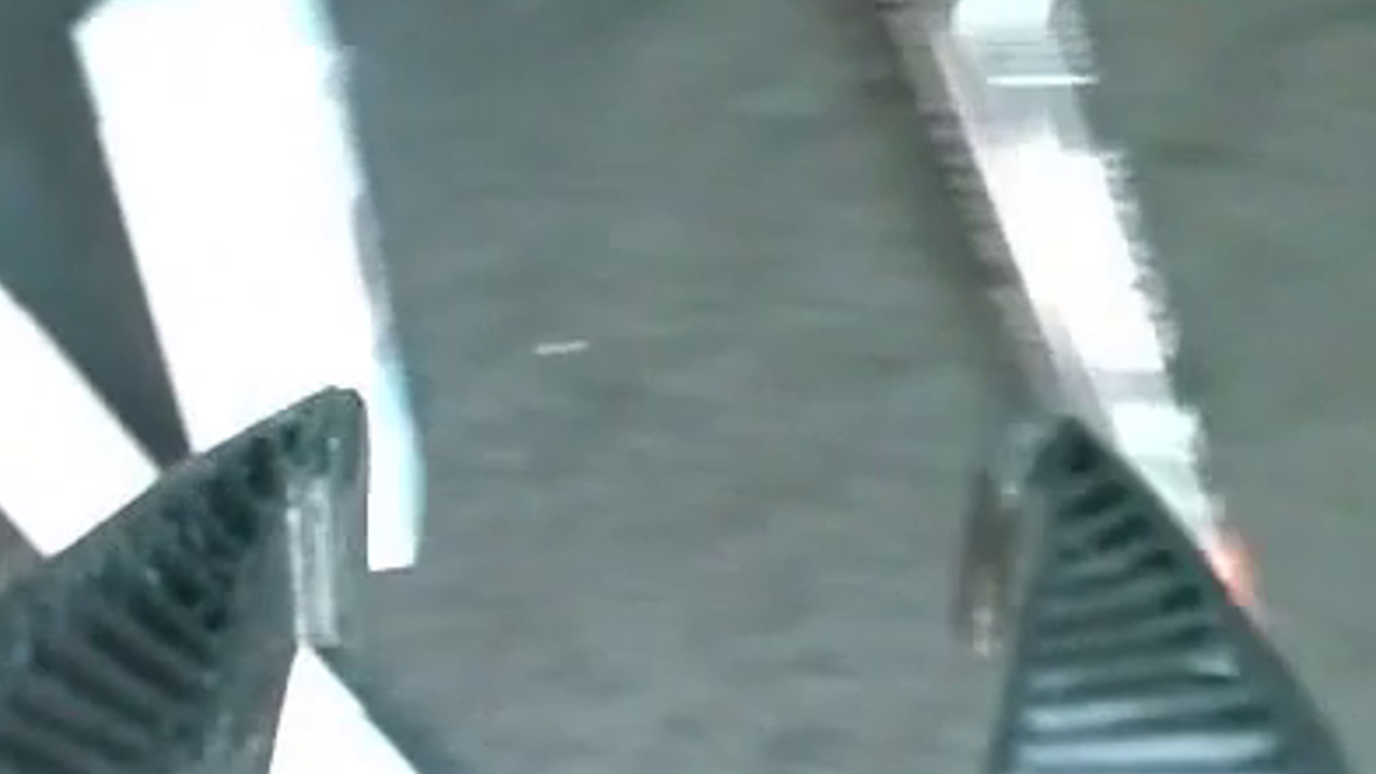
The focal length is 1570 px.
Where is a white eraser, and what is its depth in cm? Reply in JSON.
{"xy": [211, 54], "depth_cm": 14.6}
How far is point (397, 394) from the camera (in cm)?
16.8
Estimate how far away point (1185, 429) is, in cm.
16.8
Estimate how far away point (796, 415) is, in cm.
16.8
